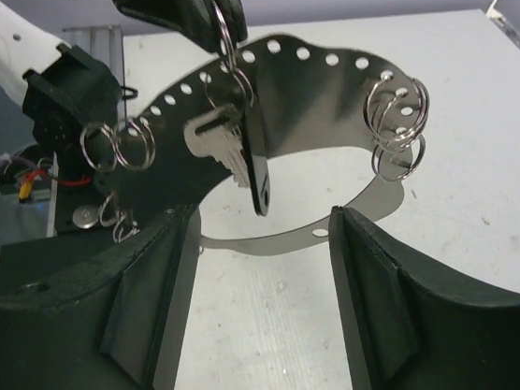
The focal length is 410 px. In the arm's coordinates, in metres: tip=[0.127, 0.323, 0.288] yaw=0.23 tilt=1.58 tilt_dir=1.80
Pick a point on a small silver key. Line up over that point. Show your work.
Small silver key: pixel (212, 137)
Where the gripper would land: (245, 388)
Error right in the picture ~ -0.020 m
Error up in the picture ~ 0.021 m
Picture right, in the arm's axes = (cos(yaw), sin(yaw)) = (cos(0.23), sin(0.23)) = (0.974, 0.228)
Picture up, in the arm's axes = (-sin(yaw), cos(yaw)) = (-0.228, 0.974)
Move = error right * picture right + error up * picture up = -0.020 * (0.974, 0.228) + 0.021 * (-0.228, 0.974) = (-0.024, 0.016) m
Target = tip + move = (0.127, 0.323) + (-0.024, 0.016) = (0.103, 0.339) m
Distance to move = sqrt((-0.024)**2 + 0.016**2) = 0.029 m
Already lined up (within 0.02 m)? 0.029 >= 0.02, so no
